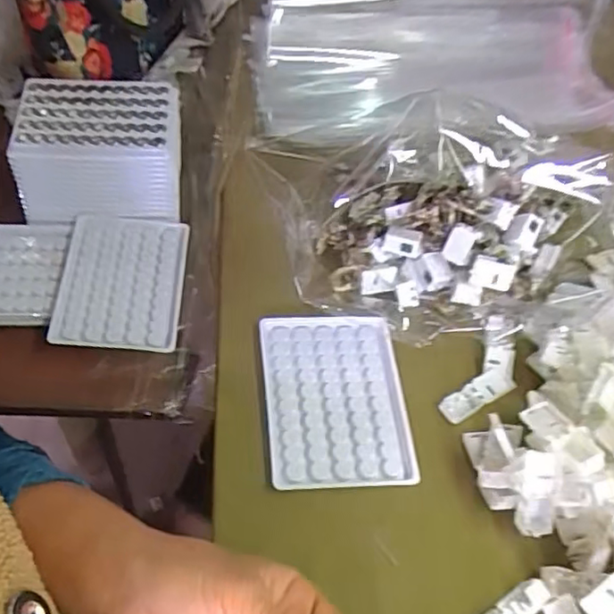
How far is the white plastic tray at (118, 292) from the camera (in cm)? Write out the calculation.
Endpoints: (127, 218), (112, 349)
Physical size ≈ 10.5 cm
Size in pixels = √((127 − 112)² + (349 − 218)²) = 132 px
Focal length ≈ 620 px
Distance = focal length × physical size ÷ size in pixels = 620 × 10.5 ÷ 132 = 49.3 cm
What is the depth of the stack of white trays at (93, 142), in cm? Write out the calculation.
Endpoints: (6, 152), (181, 152)
Physical size ≈ 14.6 cm
Size in pixels = 181 − 6 = 175 px
Distance = focal length × physical size ÷ size in pixels = 620 × 14.6 ÷ 175 = 51.7 cm
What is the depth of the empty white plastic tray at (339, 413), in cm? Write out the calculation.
Endpoints: (339, 315), (339, 488)
Physical size ≈ 11.7 cm
Size in pixels = 488 − 315 = 173 px
Distance = focal length × physical size ÷ size in pixels = 620 × 11.7 ÷ 173 = 41.9 cm
